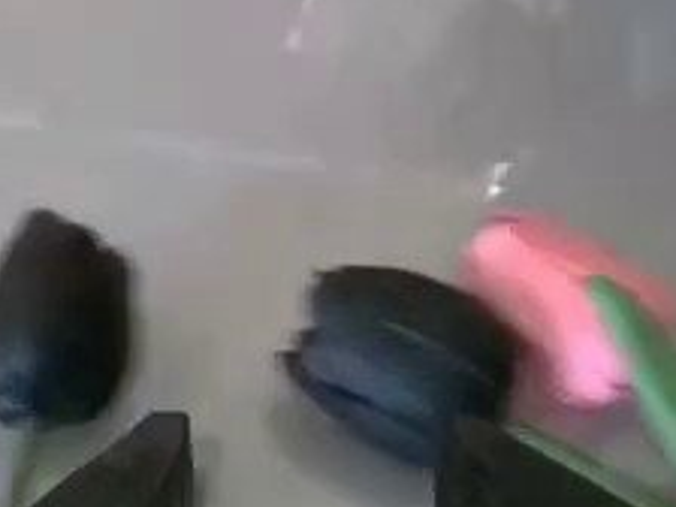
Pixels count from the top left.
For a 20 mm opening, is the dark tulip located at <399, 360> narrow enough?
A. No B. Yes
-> A
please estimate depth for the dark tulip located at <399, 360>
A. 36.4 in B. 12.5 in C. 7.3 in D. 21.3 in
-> C
